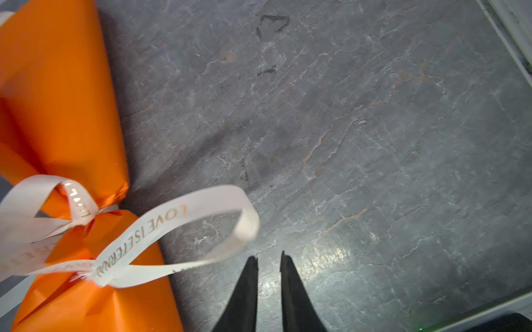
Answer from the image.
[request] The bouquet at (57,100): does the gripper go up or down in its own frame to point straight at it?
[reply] up
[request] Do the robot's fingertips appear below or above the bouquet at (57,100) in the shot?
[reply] below
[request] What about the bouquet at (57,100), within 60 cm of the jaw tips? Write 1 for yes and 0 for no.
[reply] 1
